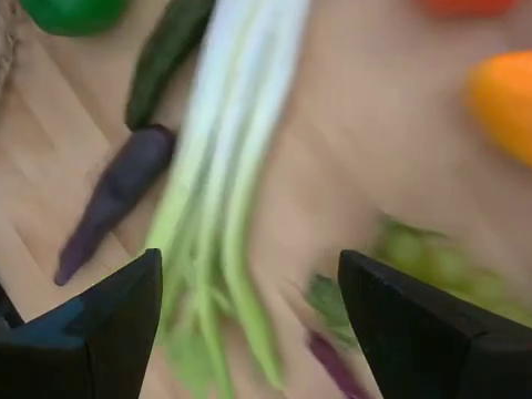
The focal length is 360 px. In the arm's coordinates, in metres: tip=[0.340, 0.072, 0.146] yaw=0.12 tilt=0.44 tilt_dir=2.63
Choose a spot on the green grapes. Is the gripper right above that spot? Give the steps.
Green grapes: at (426, 261)
Going straight down, the gripper lands at: (313, 207)
Gap right in the image ≈ 0.065 m
Gap up in the image ≈ -0.022 m
Image right, in the arm's axes = (cos(yaw), sin(yaw)) = (cos(0.12), sin(0.12)) = (0.993, 0.120)
Image up, in the arm's axes = (-sin(yaw), cos(yaw)) = (-0.120, 0.993)
Move = gap right * image right + gap up * image up = 0.065 * (0.993, 0.120) + (-0.022) * (-0.120, 0.993) = (0.067, -0.014) m
New position = tip + move = (0.340, 0.072) + (0.067, -0.014) = (0.407, 0.058) m
Distance to move = sqrt(0.067^2 + (-0.014)^2) = 0.068 m
Lined up (within 0.02 m)? 0.068 >= 0.02, so no
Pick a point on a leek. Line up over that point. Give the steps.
Leek: at (225, 165)
Going straight down, the gripper lands at: (313, 207)
Gap right in the image ≈ -0.055 m
Gap up in the image ≈ 0.029 m
Image right, in the arm's axes = (cos(yaw), sin(yaw)) = (cos(0.12), sin(0.12)) = (0.993, 0.120)
Image up, in the arm's axes = (-sin(yaw), cos(yaw)) = (-0.120, 0.993)
Move = gap right * image right + gap up * image up = -0.055 * (0.993, 0.120) + 0.029 * (-0.120, 0.993) = (-0.058, 0.022) m
New position = tip + move = (0.340, 0.072) + (-0.058, 0.022) = (0.282, 0.094) m
Distance to move = sqrt((-0.058)^2 + 0.022^2) = 0.062 m
Lined up already (within 0.02 m)? 0.062 >= 0.02, so no
